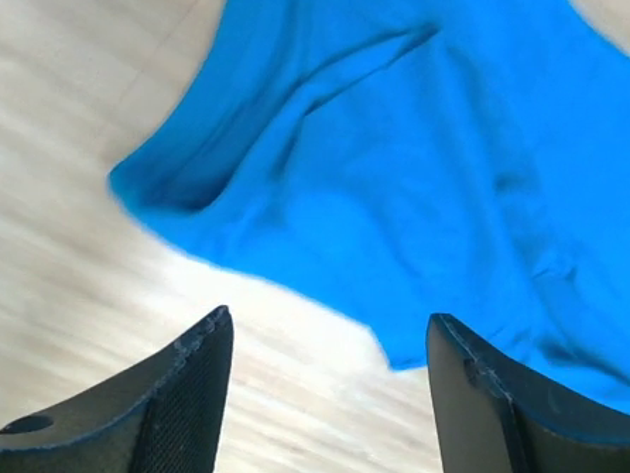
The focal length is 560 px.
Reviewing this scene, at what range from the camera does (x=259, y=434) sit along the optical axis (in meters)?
0.34

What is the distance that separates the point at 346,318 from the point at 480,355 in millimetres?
217

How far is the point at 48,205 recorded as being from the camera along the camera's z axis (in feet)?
0.92

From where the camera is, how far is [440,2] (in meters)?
0.27

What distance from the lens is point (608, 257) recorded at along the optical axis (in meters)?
0.33

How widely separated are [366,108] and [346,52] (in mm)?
28

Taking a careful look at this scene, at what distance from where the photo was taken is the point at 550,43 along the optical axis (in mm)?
278

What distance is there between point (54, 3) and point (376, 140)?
0.16 m

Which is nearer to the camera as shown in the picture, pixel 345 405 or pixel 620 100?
pixel 620 100

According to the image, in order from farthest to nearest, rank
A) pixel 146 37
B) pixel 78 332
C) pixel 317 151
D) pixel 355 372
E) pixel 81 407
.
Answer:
pixel 355 372, pixel 78 332, pixel 317 151, pixel 146 37, pixel 81 407

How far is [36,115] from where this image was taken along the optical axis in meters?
0.27

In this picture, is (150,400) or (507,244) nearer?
(150,400)

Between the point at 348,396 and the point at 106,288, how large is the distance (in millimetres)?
156

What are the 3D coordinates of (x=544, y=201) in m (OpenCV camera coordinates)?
(0.130, -0.020, 0.308)

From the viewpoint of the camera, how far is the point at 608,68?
28.6cm

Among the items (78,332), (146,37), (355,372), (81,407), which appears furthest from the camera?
(355,372)

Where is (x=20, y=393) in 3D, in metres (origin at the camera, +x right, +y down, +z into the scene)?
(-0.165, 0.088, 0.315)

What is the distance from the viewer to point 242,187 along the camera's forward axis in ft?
0.93

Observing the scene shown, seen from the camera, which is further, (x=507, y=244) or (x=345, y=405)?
(x=345, y=405)

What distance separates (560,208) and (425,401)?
0.15m

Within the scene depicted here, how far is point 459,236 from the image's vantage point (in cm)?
30.7

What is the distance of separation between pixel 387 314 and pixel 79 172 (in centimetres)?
18.0

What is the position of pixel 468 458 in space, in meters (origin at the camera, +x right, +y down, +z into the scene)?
(0.029, 0.043, 0.103)
